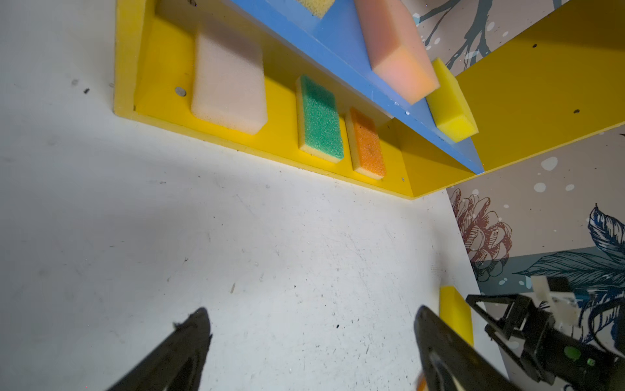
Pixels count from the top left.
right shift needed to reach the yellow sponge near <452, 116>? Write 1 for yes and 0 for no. 1
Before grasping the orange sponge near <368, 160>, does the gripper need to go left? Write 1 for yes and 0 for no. 0
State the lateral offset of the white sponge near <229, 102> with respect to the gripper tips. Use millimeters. Left 78 mm.
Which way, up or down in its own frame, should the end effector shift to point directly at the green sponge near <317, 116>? Up.
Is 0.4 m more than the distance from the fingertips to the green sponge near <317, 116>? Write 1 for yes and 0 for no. 1
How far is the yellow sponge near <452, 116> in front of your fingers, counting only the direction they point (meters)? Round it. 0.21 m.
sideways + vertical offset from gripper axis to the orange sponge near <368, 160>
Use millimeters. Right 99 mm / down 34 mm.
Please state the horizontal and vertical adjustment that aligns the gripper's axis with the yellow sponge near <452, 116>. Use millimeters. Right 172 mm / up 45 mm.
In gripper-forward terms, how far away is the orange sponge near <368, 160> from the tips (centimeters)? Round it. 28 cm.
